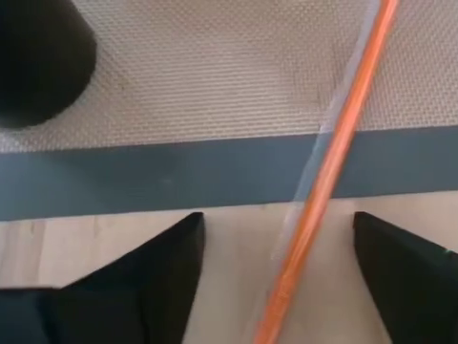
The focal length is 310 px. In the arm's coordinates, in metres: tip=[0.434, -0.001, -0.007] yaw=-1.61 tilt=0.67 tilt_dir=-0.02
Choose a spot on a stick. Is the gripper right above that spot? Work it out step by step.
Stick: pixel (322, 195)
Where the gripper would land: (282, 229)
Gap right in the image ≈ 0.014 m
Gap up in the image ≈ 0.011 m
Image right, in the arm's axes = (cos(yaw), sin(yaw)) = (cos(-1.61), sin(-1.61)) = (-0.039, -0.999)
Image up, in the arm's axes = (-sin(yaw), cos(yaw)) = (0.999, -0.039)
Move = gap right × image right + gap up × image up = 0.014 × (-0.039, -0.999) + 0.011 × (0.999, -0.039) = (0.010, -0.014) m
Goal = tip + move = (0.434, -0.001) + (0.010, -0.014) = (0.444, -0.015) m
Length of the move = √(0.010² + (-0.014)²) = 0.017 m
Lined up (within 0.02 m)? 0.017 < 0.02, so yes
